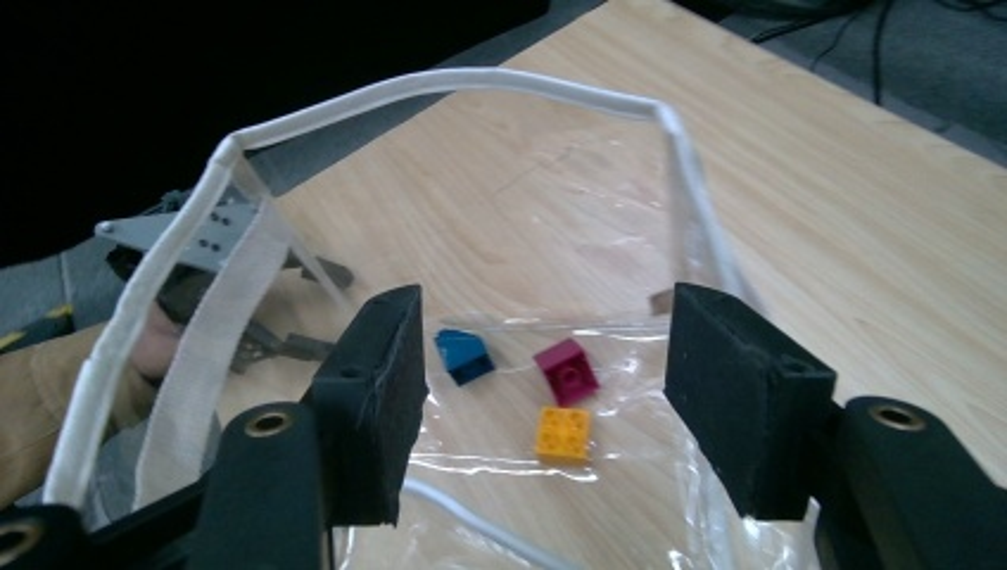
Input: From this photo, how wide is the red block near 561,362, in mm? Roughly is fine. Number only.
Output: 29
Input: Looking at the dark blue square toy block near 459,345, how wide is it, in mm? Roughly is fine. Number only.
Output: 29
